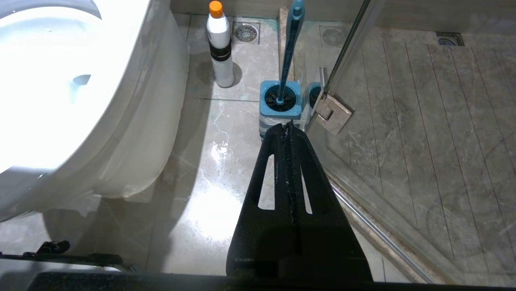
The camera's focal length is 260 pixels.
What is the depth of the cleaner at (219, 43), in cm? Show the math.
Real size ≈ 5.4 cm
Endpoints: (209, 45), (230, 42)
Size in the image = sqrt((230 - 209)^2 + (45 - 42)^2) = 21 px
Distance = focal length * real size / size in the image = 260 * 5.4 / 21 = 66.9 cm
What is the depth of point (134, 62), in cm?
39.2
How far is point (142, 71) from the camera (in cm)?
42.2
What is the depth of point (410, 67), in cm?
32.3
